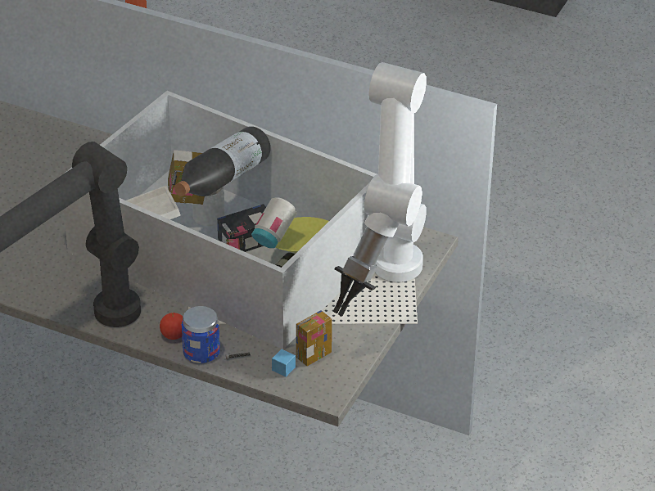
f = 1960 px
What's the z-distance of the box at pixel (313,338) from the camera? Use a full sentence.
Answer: The image puts the box at pixel (313,338) at a depth of 13.8ft.
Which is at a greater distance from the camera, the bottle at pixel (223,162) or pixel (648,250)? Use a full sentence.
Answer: For the bottle at pixel (223,162) versus pixel (648,250), the deeper object is pixel (648,250).
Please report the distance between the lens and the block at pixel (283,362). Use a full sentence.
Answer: The range from the camera to the block at pixel (283,362) is 13.8ft.
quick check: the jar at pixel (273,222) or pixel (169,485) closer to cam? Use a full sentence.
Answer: For the jar at pixel (273,222) versus pixel (169,485), closer to the camera is the jar at pixel (273,222).
